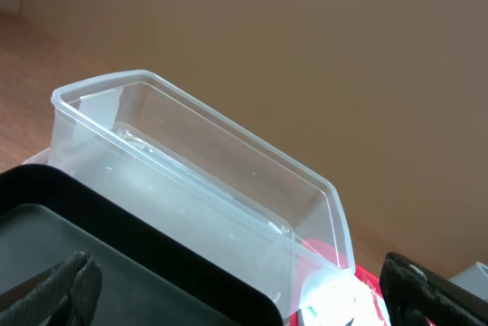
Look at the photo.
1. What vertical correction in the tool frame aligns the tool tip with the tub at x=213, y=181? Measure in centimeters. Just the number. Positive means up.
-15
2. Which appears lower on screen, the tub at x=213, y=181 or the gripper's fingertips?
the gripper's fingertips
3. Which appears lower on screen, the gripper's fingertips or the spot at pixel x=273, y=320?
the spot at pixel x=273, y=320
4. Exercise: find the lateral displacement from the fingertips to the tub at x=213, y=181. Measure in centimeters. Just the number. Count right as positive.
-4
